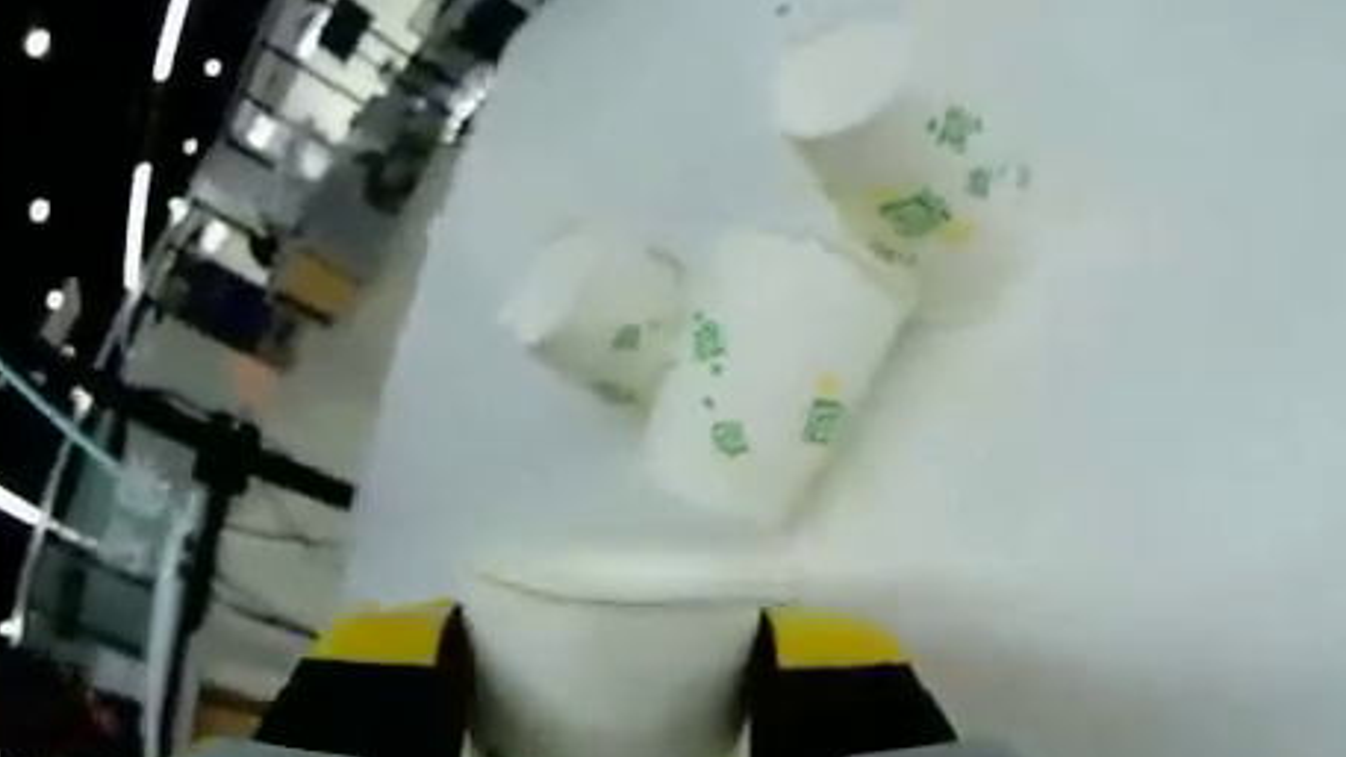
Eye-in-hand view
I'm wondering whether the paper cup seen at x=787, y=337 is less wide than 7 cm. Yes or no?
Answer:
yes
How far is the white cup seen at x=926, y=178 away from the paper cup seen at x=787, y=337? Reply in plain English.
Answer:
My estimate is 5.6 cm.
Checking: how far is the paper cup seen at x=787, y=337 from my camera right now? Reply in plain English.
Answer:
The depth is 16.1 cm.
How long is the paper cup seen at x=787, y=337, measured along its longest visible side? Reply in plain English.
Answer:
I make the paper cup seen at x=787, y=337 about 8.0 cm.
